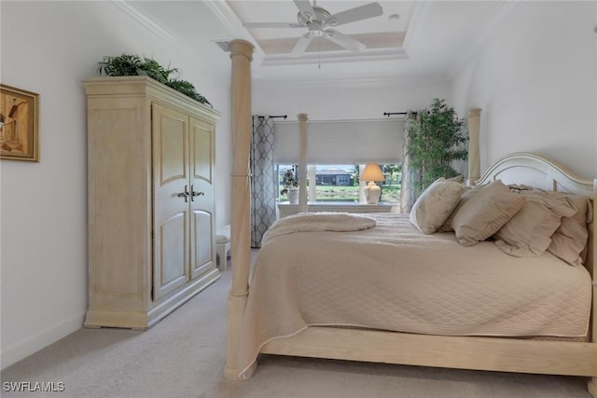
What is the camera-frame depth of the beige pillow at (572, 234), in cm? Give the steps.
Edge pixels: (580, 195), (566, 262)
Real size parallel to the image plane ≈ 35.8 cm
Size in the image = √((580 - 566)² + (262 - 195)²) = 68 px
Focal length ≈ 330 px
Depth = focal length × real size / size in the image = 330 × 35.8 / 68 = 173.7 cm
